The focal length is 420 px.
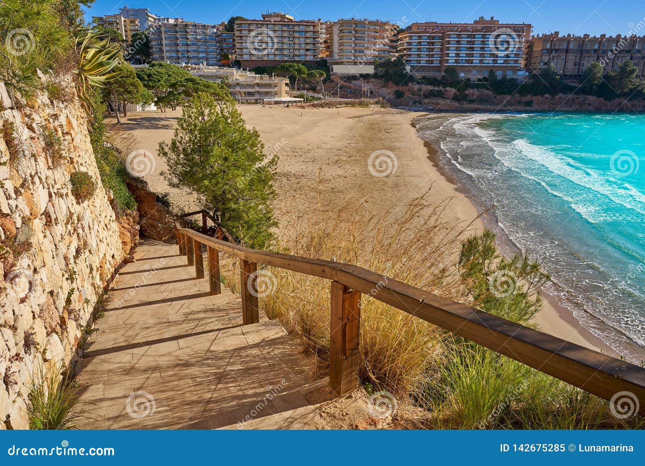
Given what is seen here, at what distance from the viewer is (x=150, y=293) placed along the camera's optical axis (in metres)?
5.14

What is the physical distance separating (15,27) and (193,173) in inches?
315

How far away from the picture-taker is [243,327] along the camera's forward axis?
3.49m

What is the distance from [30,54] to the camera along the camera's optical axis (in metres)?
4.20

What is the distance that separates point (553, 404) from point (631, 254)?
13.6m

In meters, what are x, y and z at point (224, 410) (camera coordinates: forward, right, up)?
(2.30, -0.54, -0.98)

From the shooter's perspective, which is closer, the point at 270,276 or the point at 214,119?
the point at 270,276

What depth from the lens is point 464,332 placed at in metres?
1.52

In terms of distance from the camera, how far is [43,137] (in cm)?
414

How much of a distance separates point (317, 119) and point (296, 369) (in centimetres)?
5010

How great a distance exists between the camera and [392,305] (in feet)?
5.92

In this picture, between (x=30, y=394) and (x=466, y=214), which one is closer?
(x=30, y=394)

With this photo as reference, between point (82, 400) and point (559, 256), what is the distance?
41.8 feet

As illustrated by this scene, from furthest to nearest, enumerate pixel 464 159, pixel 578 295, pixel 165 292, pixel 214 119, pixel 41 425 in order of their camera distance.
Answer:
pixel 464 159 → pixel 214 119 → pixel 578 295 → pixel 165 292 → pixel 41 425

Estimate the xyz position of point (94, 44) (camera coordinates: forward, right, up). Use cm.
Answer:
(798, -436, 360)

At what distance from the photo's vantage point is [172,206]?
14.3 m

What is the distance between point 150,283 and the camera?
5676mm

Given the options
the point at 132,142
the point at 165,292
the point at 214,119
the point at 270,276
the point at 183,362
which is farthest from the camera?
the point at 132,142

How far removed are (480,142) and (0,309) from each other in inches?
1494

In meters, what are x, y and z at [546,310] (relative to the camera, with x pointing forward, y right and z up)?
(9.16, 4.90, -1.70)

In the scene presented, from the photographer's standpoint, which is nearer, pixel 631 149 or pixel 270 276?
pixel 270 276

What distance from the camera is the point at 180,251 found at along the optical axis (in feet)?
26.1

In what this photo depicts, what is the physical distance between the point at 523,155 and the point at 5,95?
32.2 m
